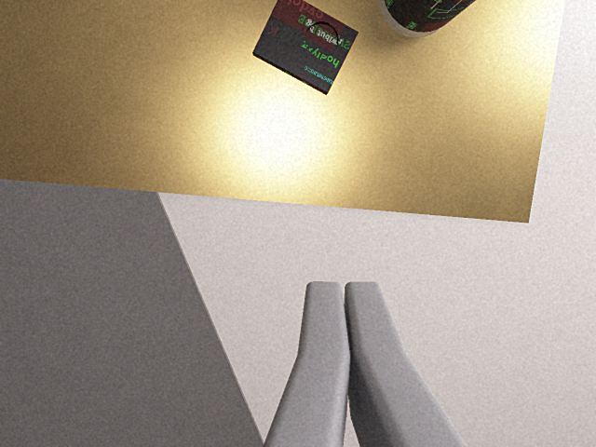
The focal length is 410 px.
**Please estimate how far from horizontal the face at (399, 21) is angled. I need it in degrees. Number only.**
90

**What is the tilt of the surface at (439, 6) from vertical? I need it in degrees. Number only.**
0

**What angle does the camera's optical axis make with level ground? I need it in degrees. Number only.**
81

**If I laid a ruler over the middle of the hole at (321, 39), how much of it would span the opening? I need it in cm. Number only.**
3

